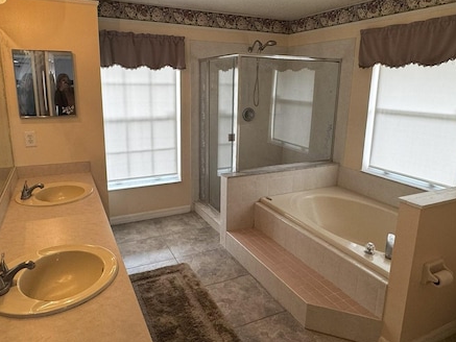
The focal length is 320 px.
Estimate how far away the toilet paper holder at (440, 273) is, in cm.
177.6
